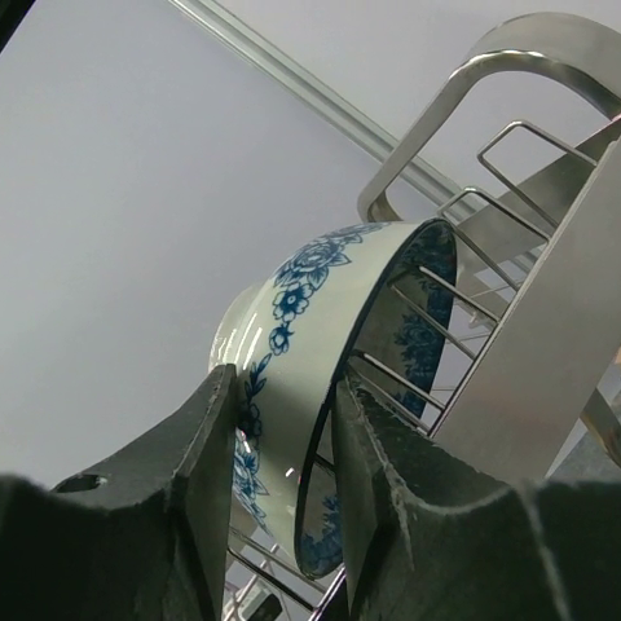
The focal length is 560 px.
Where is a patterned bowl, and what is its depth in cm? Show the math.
Location: (326, 311)
Endpoints: (247, 508), (392, 223)
Span in pixels = √((392 - 247)² + (508 - 223)²) = 320 px
Real span ≈ 8.6 cm
Depth = focal length · real span / span in pixels = 560 · 8.6 / 320 = 15.1 cm
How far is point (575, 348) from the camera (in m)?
0.15
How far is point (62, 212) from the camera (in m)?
0.76
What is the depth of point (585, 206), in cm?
16.0
